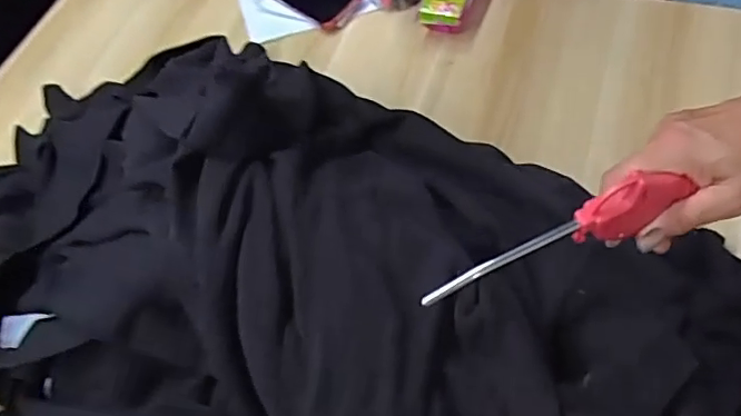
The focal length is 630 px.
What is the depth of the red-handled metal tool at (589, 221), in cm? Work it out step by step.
Edge pixels: (425, 307), (654, 172)
Actual size across the line of sight ~ 15.6 cm
Size in pixels = sqrt((654 - 425)**2 + (307 - 172)**2) = 266 px
Depth = focal length * actual size / size in pixels = 630 * 15.6 / 266 = 36.9 cm
